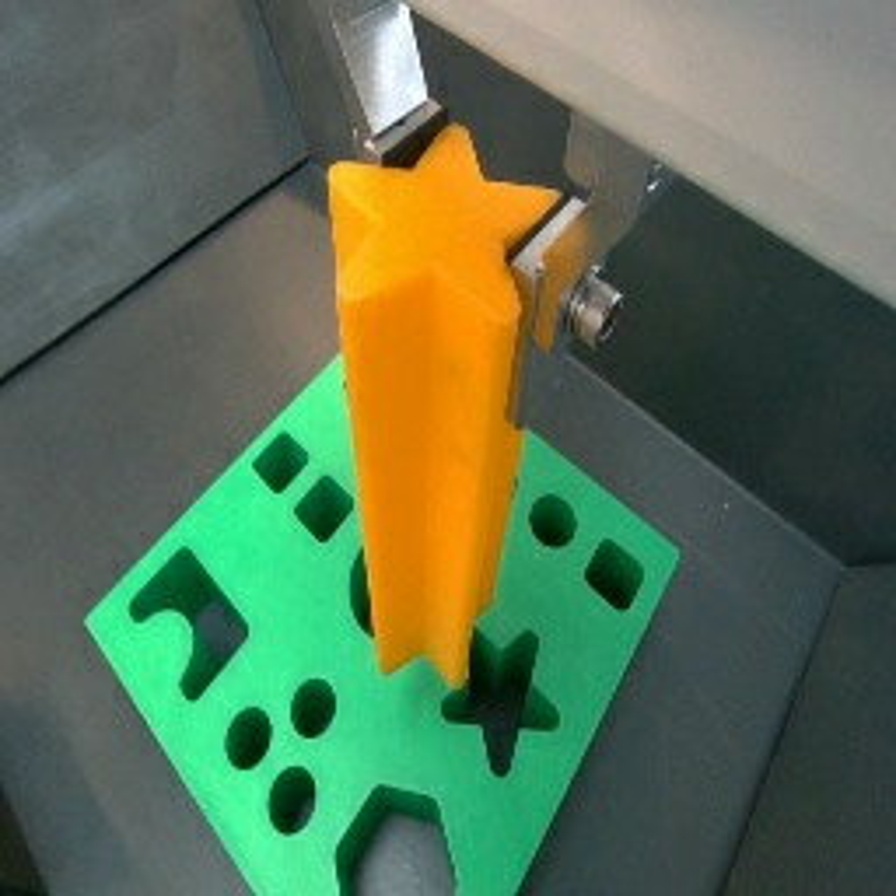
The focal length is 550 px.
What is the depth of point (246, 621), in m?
0.285
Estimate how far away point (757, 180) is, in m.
0.069
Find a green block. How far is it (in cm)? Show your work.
Location: (243, 719)
Edges: (198, 500), (561, 797)
Span in pixels = √((561 - 198)² + (797 - 500)²) = 469 px
True span ≈ 22.9 cm
Distance = focal length · true span / span in pixels = 550 · 22.9 / 469 = 26.9 cm
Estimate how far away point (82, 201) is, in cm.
46.1
